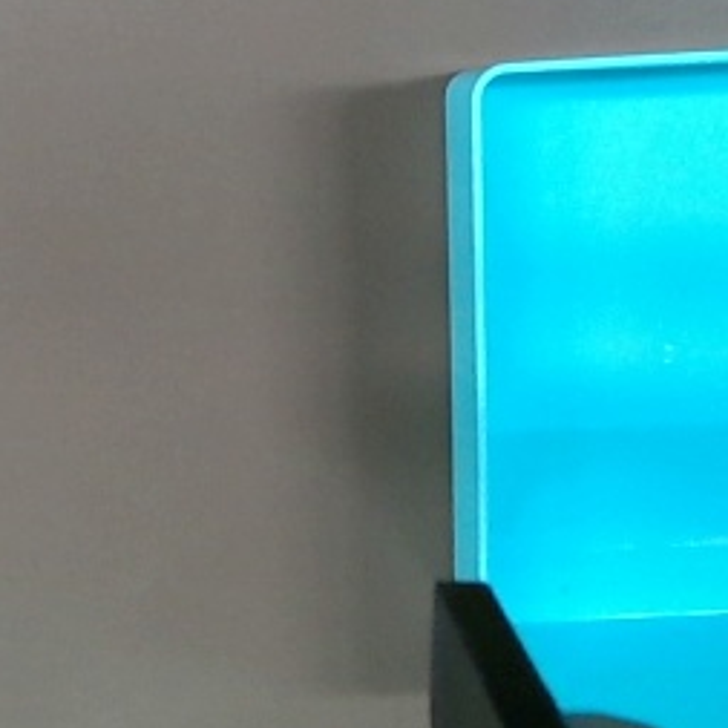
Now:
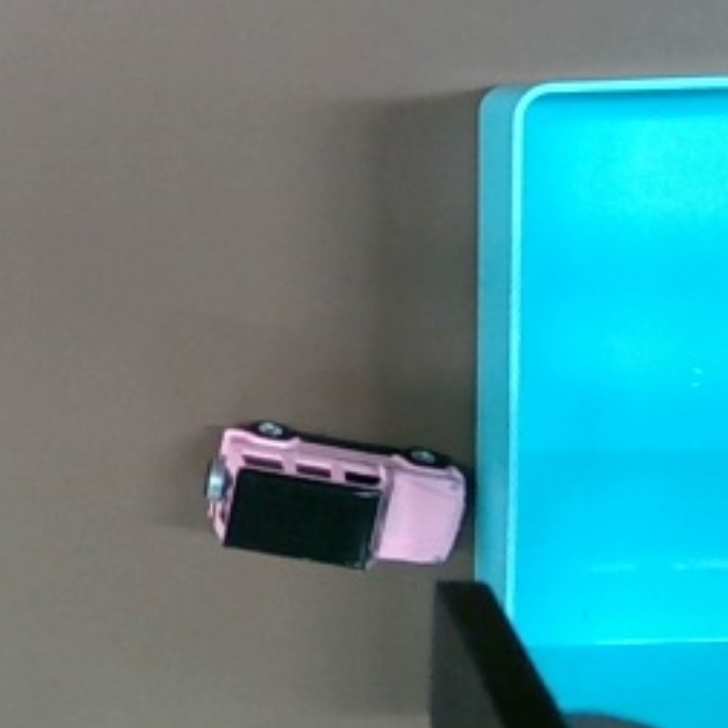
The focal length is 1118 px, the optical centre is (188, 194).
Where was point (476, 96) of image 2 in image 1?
[443, 80]
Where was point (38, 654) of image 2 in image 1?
[28, 643]
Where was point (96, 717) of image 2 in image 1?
[87, 705]
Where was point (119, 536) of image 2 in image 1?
[104, 525]
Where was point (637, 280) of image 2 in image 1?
[607, 259]
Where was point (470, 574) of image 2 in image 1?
[455, 560]
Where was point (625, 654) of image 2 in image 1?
[607, 629]
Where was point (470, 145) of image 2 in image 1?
[438, 130]
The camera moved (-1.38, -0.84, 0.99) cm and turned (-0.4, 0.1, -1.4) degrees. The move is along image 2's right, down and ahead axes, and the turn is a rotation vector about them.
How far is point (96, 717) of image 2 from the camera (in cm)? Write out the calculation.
Same point in image 1: (87, 705)
Lens distortion: small
Without the rotation = (87, 705) rotated by (0.4, -0.1, 1.4) degrees = (73, 693)
Parallax in y = 693 - 717 = -24 px
Pixels from centre = 693 - 194 = 499 px
Depth = (focal length × move down - pixels from centre × move ahead) / parallax = (1118 × (-0.84) - 499 × 0.99) / (-24) = (-939.12 - 494.01) / (-24) = -1433.13 / (-24) = 59.7 cm
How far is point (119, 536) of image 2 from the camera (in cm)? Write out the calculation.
Same point in image 1: (104, 525)
Lens distortion: small
Without the rotation = (104, 525) rotated by (0.4, -0.1, 1.4) degrees = (94, 514)
Parallax in x = 94 - 119 = -25 px
Pixels from centre = 94 - 188 = -94 px
Depth = (focal length × move right - pixels from centre × move ahead) / parallax = (1118 × (-1.38) - (-94) × 0.99) / (-25) = (-1542.84 - (-93.06)) / (-25) = -1449.78 / (-25) = 58.0 cm
